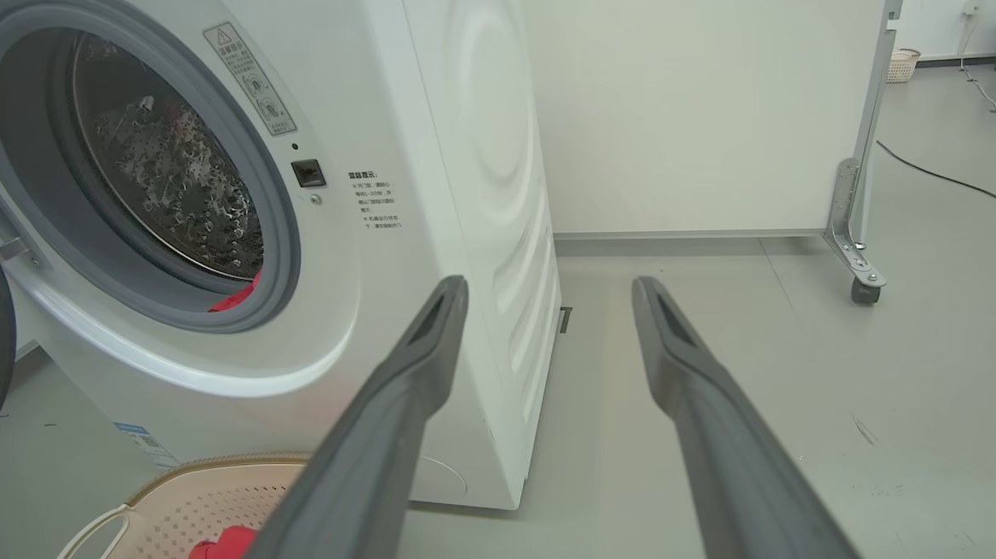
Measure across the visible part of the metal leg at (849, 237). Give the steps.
Real span ≈ 25.2 cm
Edges: (837, 178), (864, 303)
Span in pixels = √((864 - 837)² + (303 - 178)²) = 128 px
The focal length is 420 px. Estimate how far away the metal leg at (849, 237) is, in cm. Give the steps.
Depth = focal length · real span / span in pixels = 420 · 25.2 / 128 = 82.7 cm
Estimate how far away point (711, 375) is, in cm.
8.0
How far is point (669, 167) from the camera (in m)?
0.87
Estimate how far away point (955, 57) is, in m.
2.36
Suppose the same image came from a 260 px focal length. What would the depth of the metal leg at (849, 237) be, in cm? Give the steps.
Depth = focal length · real span / span in pixels = 260 · 25.2 / 128 = 51.2 cm
